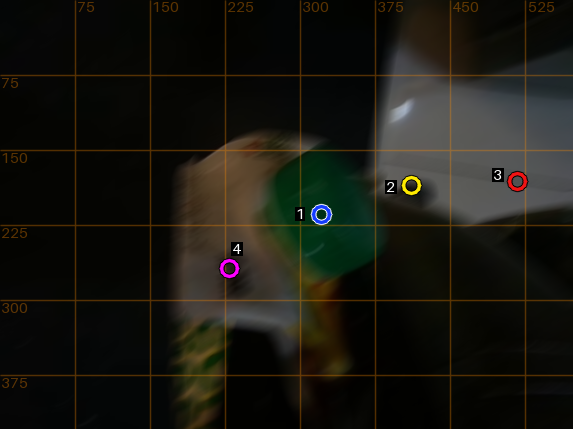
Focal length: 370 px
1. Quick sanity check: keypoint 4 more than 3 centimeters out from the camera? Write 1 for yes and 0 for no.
1
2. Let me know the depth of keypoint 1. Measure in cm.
Approx. 6.5 centimeters.
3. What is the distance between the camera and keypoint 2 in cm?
Approx. 59.0 centimeters.
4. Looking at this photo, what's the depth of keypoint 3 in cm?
Approx. 61.5 centimeters.
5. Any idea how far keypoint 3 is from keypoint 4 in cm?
Approx. 68.1 centimeters.
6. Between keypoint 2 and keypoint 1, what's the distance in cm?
Approx. 56.0 centimeters.
